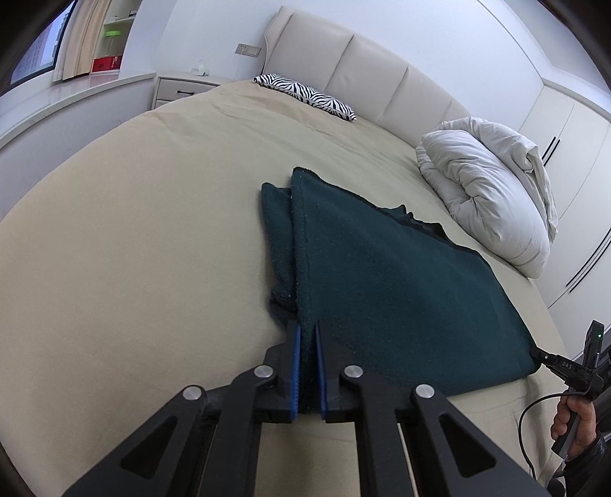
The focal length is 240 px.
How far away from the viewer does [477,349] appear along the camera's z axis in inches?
7.62

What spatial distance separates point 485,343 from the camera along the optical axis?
0.21m

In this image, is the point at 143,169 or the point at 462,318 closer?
the point at 143,169

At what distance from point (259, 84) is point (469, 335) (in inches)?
52.75

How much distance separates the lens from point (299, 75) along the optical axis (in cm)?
116.1

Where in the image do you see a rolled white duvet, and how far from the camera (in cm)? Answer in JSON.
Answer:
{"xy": [488, 187], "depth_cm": 48.0}

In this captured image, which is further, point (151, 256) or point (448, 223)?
point (448, 223)

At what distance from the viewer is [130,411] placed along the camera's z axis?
0.07 m

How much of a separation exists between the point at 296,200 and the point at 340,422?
0.20 m

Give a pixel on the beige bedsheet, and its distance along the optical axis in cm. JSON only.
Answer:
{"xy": [133, 229], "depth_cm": 14.0}

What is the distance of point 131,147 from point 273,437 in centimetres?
32.7

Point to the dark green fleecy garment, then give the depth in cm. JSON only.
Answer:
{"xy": [382, 267], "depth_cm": 20.3}

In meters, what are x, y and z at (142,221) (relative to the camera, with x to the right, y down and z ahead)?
(-0.126, -0.034, 0.148)

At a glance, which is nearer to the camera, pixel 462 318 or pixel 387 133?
pixel 462 318

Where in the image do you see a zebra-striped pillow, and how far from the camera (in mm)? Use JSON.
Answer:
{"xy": [305, 93], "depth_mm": 987}

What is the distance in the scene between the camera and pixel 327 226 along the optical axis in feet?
0.70

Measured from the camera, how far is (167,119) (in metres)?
0.29

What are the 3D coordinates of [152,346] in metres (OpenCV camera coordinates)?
(-0.080, 0.043, 0.099)

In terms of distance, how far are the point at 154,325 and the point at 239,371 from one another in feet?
0.18

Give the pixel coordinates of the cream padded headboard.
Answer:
(363,64)

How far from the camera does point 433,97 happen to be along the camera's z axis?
1197 millimetres

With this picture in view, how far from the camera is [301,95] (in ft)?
3.23
